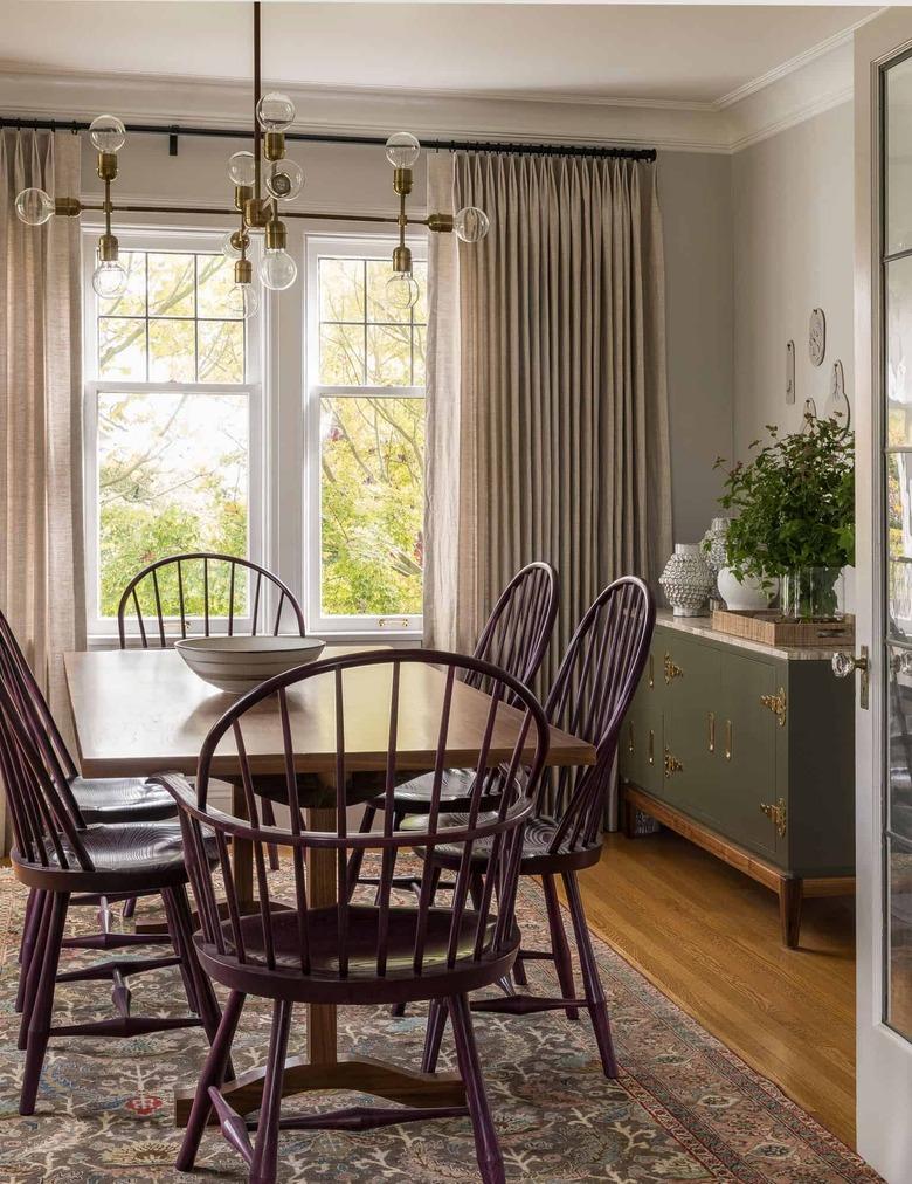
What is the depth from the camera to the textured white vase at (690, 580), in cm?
462.5
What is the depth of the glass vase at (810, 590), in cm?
392.0
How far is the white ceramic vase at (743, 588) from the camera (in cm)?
425.4
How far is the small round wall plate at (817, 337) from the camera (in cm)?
459.4
